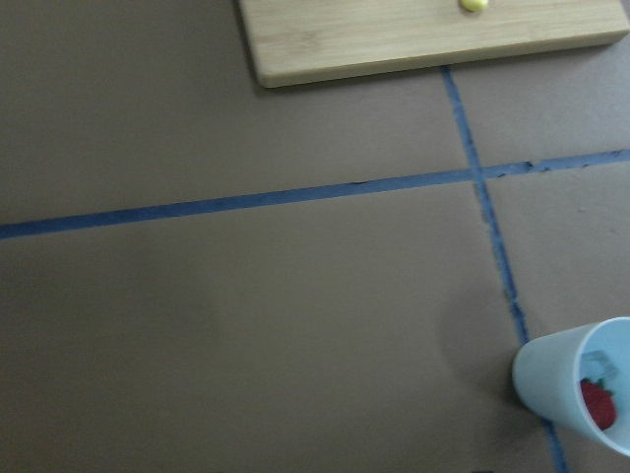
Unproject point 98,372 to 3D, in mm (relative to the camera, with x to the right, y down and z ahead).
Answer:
(-143, 88, 302)

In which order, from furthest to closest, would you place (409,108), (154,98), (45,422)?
1. (409,108)
2. (154,98)
3. (45,422)

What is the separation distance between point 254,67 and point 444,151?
0.166 metres

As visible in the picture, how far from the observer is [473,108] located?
37.8cm

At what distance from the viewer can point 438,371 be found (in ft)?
1.071

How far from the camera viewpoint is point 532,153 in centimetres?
37.5

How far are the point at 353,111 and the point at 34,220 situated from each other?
247 millimetres

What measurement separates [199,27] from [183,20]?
0.045ft

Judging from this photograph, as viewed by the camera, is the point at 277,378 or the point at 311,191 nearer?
the point at 277,378

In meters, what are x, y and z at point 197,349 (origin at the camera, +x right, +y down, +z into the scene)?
(-0.080, 0.075, 0.312)

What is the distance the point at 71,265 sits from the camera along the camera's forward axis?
0.315 meters

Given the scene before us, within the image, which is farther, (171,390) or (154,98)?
(154,98)

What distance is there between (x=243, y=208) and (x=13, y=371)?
18.4 cm

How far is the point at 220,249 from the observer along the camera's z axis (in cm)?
32.9

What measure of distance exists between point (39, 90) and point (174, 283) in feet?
0.583

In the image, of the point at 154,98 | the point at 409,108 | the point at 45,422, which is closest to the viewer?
the point at 45,422

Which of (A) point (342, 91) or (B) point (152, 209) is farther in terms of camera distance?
(A) point (342, 91)

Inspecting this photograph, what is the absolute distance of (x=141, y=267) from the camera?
12.59 inches

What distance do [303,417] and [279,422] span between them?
0.055 feet

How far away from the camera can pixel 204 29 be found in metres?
0.367

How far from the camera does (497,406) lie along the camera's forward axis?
1.066 feet

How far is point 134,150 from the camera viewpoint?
0.338 meters

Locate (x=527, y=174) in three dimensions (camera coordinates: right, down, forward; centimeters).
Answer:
(17.1, -5.2, 36.9)
